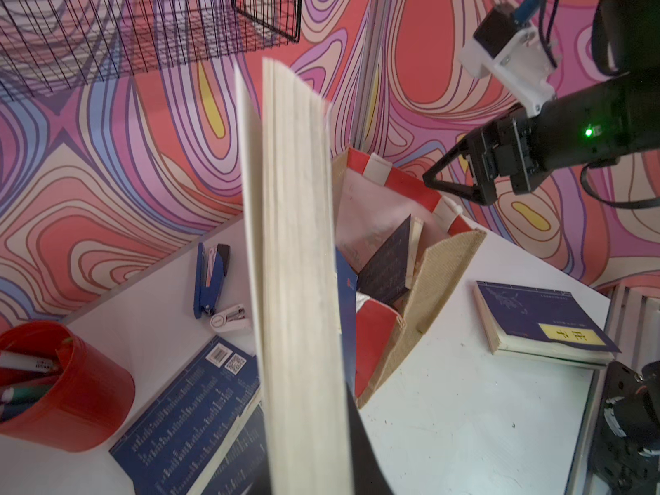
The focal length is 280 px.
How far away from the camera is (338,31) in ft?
2.110

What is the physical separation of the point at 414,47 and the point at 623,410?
751 millimetres

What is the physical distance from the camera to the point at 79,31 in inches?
13.01

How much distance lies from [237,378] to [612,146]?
1.570 ft

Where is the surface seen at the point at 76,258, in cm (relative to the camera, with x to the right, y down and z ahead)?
(-44.2, 1.8, 45.7)

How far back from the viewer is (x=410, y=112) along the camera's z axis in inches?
30.07

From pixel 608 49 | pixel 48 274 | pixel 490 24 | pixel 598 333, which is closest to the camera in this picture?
pixel 608 49

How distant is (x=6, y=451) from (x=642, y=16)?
76.1cm

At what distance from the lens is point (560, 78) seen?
53.4 cm

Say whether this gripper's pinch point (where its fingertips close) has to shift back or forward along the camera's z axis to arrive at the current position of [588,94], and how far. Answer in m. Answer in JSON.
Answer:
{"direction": "forward", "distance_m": 0.136}

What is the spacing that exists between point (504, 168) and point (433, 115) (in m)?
0.538

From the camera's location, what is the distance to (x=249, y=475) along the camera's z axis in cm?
34.9

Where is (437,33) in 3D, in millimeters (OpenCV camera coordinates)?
(238, -449, 629)

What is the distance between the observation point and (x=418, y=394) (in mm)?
455

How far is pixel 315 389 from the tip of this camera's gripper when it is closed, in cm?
4.2

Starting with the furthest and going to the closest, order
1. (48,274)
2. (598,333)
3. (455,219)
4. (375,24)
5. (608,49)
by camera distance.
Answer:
1. (375,24)
2. (598,333)
3. (48,274)
4. (455,219)
5. (608,49)

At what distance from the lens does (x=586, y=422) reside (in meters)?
0.455

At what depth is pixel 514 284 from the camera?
0.574 m

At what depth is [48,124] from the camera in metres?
0.353

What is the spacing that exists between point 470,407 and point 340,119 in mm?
724

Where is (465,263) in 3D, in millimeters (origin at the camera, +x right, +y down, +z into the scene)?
(177, 19, 377)

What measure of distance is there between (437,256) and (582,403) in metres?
0.379

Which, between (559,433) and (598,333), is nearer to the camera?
(559,433)

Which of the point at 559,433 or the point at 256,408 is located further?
the point at 559,433

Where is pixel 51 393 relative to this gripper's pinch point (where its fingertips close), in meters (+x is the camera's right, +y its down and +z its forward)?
(-0.283, 0.092, 0.175)

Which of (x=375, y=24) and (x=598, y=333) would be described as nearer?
(x=598, y=333)

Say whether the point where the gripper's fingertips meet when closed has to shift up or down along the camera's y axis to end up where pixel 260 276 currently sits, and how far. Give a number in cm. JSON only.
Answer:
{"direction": "up", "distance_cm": 4.3}
